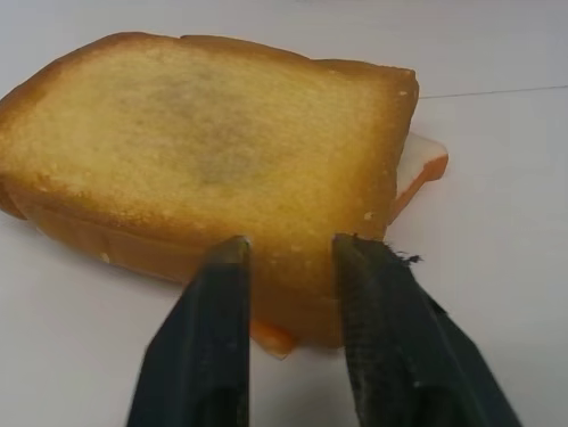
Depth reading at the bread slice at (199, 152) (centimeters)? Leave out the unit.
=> 13.3
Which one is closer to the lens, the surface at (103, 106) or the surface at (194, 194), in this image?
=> surface at (194, 194)
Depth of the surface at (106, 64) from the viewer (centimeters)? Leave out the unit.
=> 16.9
